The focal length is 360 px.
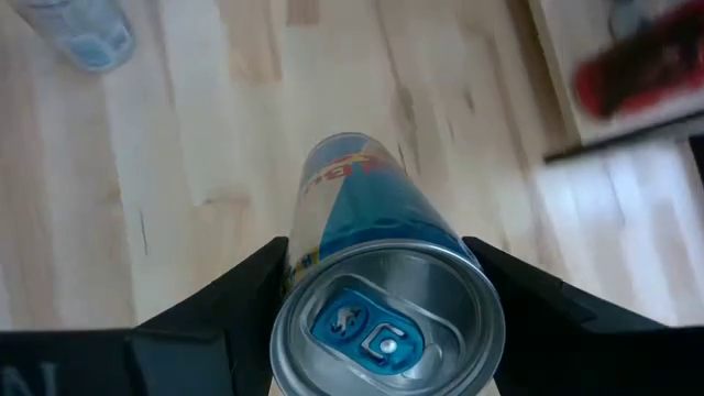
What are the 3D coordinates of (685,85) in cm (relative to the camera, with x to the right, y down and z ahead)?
(23.0, -7.4, 24.1)

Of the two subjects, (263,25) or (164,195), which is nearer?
(164,195)

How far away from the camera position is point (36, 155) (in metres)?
0.247

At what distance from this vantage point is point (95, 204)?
0.251 metres

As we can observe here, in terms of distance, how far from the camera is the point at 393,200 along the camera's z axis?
0.090m

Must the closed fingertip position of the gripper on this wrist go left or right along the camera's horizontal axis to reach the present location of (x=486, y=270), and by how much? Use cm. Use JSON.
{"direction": "right", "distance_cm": 2.3}

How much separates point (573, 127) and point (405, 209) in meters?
0.304

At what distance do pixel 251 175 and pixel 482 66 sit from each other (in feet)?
0.817

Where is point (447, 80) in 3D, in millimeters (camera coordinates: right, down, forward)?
(94, -108, 342)

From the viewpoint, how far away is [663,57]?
24.2 centimetres

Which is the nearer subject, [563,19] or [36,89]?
[36,89]

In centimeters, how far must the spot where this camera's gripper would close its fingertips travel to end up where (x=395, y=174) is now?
2.8

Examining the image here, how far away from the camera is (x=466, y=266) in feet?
0.239

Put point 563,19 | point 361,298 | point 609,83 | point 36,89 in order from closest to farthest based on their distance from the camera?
1. point 361,298
2. point 36,89
3. point 609,83
4. point 563,19

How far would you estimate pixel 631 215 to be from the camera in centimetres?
37.4

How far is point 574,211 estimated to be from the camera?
0.356 m

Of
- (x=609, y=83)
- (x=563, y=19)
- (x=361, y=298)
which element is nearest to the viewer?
(x=361, y=298)

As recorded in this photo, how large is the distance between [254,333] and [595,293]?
1.274 feet

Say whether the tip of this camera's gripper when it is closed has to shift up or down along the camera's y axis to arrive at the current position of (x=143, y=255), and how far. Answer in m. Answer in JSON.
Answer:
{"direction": "down", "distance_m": 0.026}

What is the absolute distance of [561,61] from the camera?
320 millimetres

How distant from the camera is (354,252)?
72 mm

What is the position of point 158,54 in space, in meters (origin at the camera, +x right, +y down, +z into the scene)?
(-0.148, -0.109, 0.278)

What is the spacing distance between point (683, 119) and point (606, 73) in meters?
0.069

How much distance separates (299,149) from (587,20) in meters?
0.262

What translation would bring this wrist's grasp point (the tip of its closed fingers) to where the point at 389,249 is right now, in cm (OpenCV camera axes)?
(-0.2, -0.7, -3.6)

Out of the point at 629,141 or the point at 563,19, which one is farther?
the point at 563,19

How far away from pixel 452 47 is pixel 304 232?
322 mm
